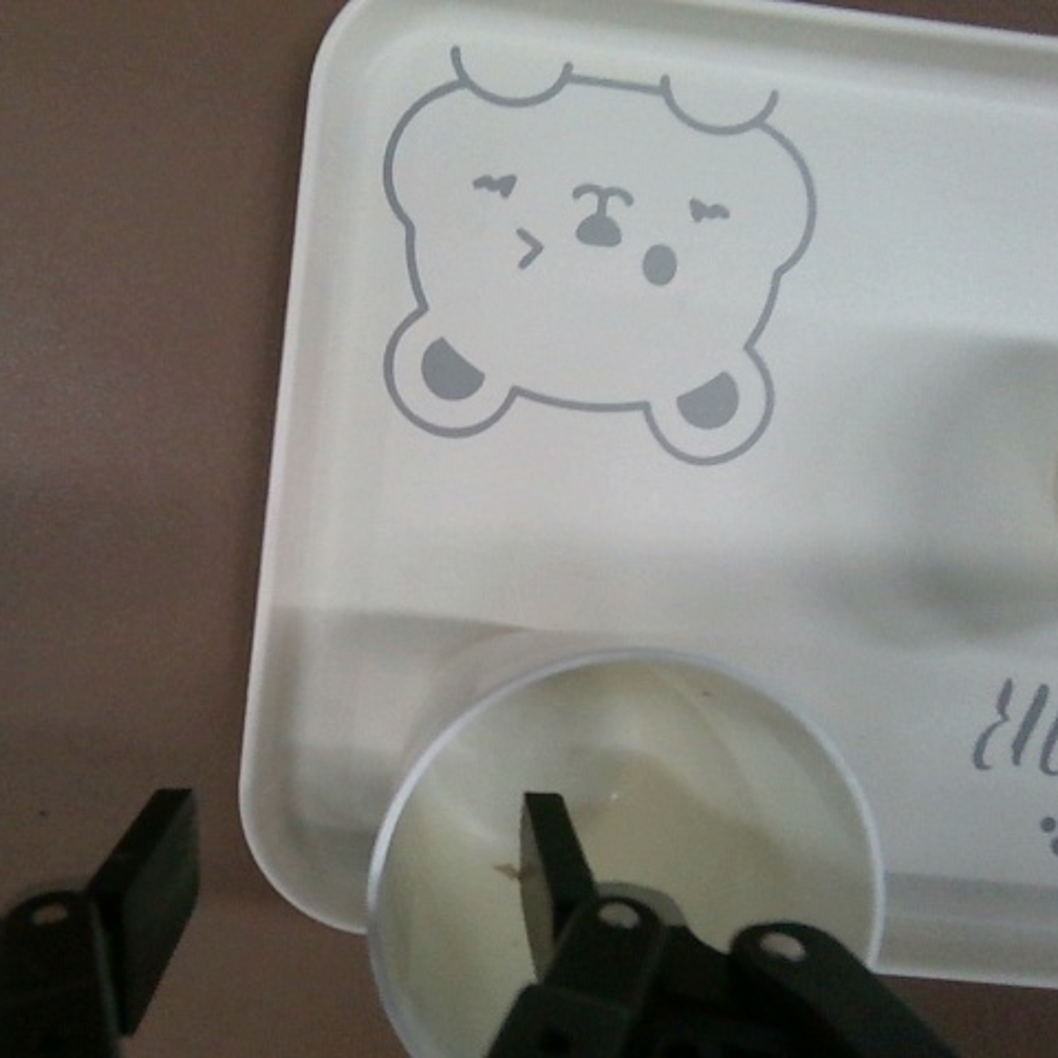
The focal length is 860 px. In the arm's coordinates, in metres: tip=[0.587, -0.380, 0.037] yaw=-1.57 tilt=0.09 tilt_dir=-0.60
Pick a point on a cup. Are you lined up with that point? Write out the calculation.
Cup: at (708, 799)
Where the gripper would land: (359, 794)
Gap right in the picture ≈ 0.072 m
Gap up in the picture ≈ 0.008 m
Picture right, in the arm's axes = (cos(yaw), sin(yaw)) = (cos(-1.57), sin(-1.57)) = (0.001, -1.000)
Picture up, in the arm's axes = (-sin(yaw), cos(yaw)) = (1.000, 0.001)
Move = gap right × picture right + gap up × picture up = 0.072 × (0.001, -1.000) + 0.008 × (1.000, 0.001) = (0.008, -0.072) m
New position = tip + move = (0.587, -0.380) + (0.008, -0.072) = (0.595, -0.452) m
Distance to move = √(0.008² + (-0.072)²) = 0.072 m
Lined up (within 0.02 m)? 0.072 ≥ 0.02, so no
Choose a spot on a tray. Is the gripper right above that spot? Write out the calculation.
Tray: at (699, 318)
Where the gripper would land: (359, 794)
Gap right in the picture ≈ 0.083 m
Gap up in the picture ≈ 0.114 m
Picture right, in the arm's axes = (cos(yaw), sin(yaw)) = (cos(-1.57), sin(-1.57)) = (0.001, -1.000)
Picture up, in the arm's axes = (-sin(yaw), cos(yaw)) = (1.000, 0.001)
Move = gap right × picture right + gap up × picture up = 0.083 × (0.001, -1.000) + 0.114 × (1.000, 0.001) = (0.114, -0.083) m
New position = tip + move = (0.587, -0.380) + (0.114, -0.083) = (0.701, -0.463) m
Distance to move = √(0.114² + (-0.083)²) = 0.141 m
Lined up (within 0.02 m)? 0.141 ≥ 0.02, so no
